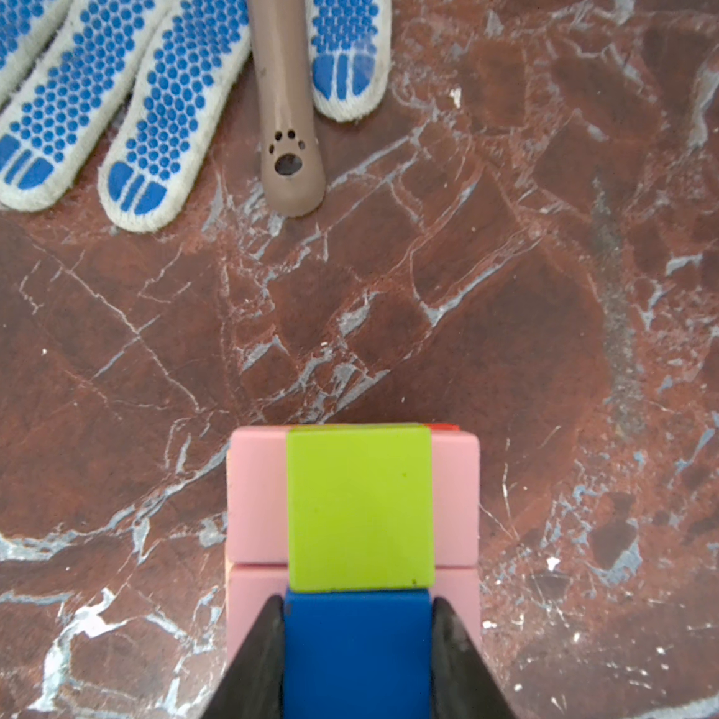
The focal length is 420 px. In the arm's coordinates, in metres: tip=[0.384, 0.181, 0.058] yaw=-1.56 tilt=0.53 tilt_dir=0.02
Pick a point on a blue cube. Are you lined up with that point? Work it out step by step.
Blue cube: pixel (357, 664)
Where the gripper would land: (347, 616)
Error right in the image ~ 0.002 m
Error up in the image ~ -0.004 m
Image right, in the arm's axes = (cos(yaw), sin(yaw)) = (cos(-1.56), sin(-1.56)) = (0.011, -1.000)
Image up, in the arm's axes = (-sin(yaw), cos(yaw)) = (1.000, 0.011)
Move = error right * image right + error up * image up = 0.002 * (0.011, -1.000) + (-0.004) * (1.000, 0.011) = (-0.004, -0.002) m
Target = tip + move = (0.384, 0.181) + (-0.004, -0.002) = (0.380, 0.179) m
Distance to move = sqrt((-0.004)**2 + (-0.002)**2) = 0.004 m
Lined up (within 0.02 m)? 0.004 < 0.02, so yes
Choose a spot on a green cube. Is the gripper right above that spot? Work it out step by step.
Green cube: pixel (358, 508)
Where the gripper would land: (347, 616)
Error right in the image ~ 0.002 m
Error up in the image ~ 0.024 m
Image right, in the arm's axes = (cos(yaw), sin(yaw)) = (cos(-1.56), sin(-1.56)) = (0.011, -1.000)
Image up, in the arm's axes = (-sin(yaw), cos(yaw)) = (1.000, 0.011)
Move = error right * image right + error up * image up = 0.002 * (0.011, -1.000) + 0.024 * (1.000, 0.011) = (0.024, -0.002) m
Target = tip + move = (0.384, 0.181) + (0.024, -0.002) = (0.408, 0.179) m
Distance to move = sqrt(0.024**2 + (-0.002)**2) = 0.024 m
Lined up (within 0.02 m)? 0.024 >= 0.02, so no
